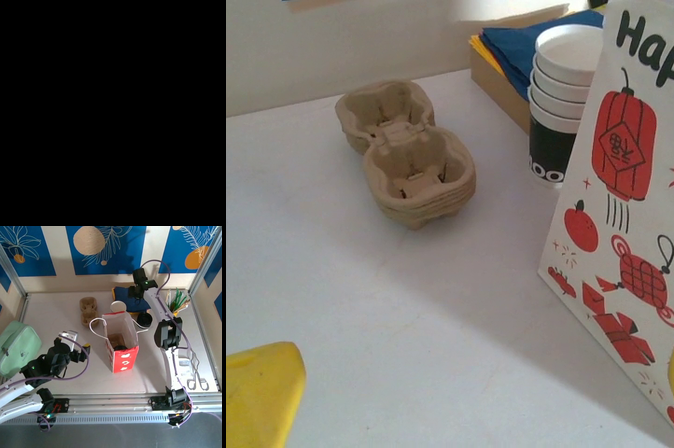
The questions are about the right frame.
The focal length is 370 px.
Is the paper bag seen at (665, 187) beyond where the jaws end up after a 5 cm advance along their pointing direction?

yep

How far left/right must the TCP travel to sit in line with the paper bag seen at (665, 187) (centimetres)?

right: 9.1 cm

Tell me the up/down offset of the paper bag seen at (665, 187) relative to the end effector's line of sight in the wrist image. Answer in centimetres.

up: 0.9 cm

